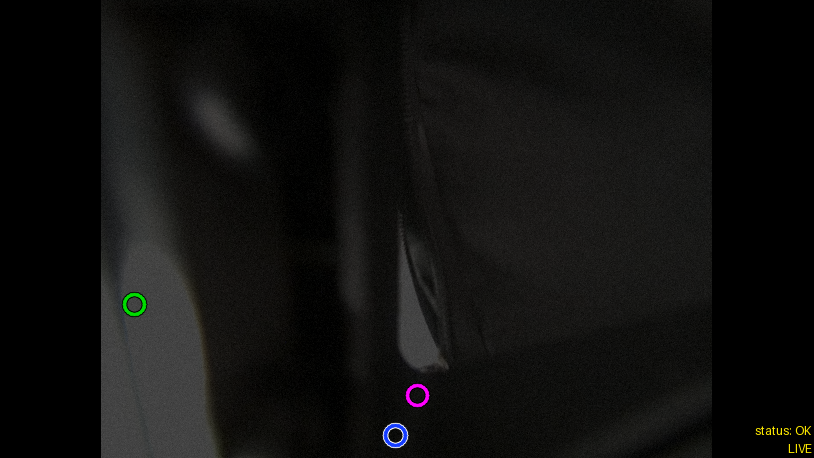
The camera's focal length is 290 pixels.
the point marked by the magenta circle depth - 3.5 inches
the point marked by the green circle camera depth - 5.3 inches
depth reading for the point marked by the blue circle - 3.1 inches
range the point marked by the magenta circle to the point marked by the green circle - 5.7 inches
